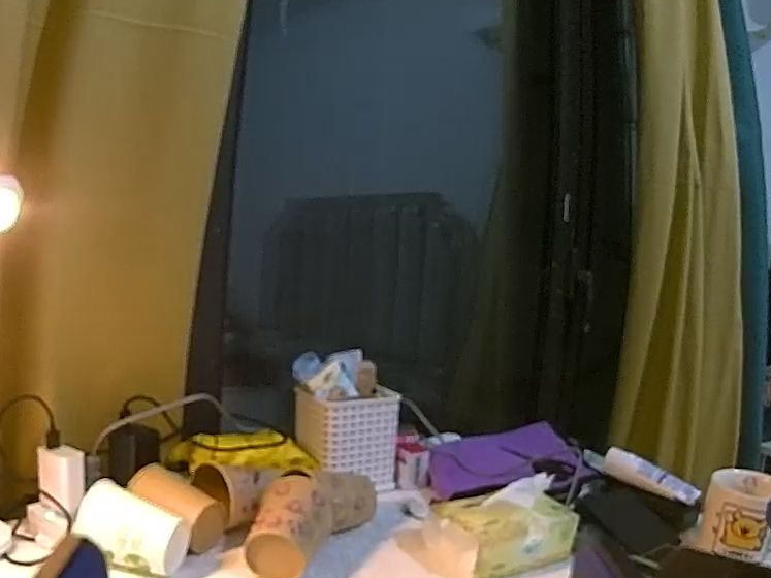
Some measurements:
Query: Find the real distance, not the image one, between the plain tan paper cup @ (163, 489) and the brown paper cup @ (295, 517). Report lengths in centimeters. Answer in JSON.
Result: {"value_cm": 12.9}
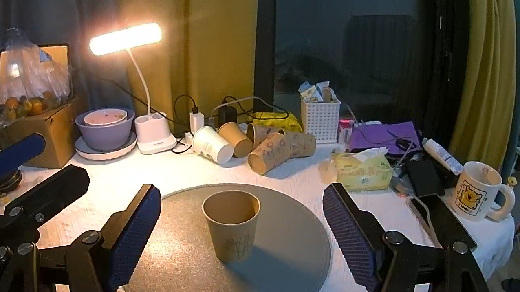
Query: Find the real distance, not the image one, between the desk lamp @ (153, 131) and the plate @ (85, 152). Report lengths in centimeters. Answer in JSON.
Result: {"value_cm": 19.3}
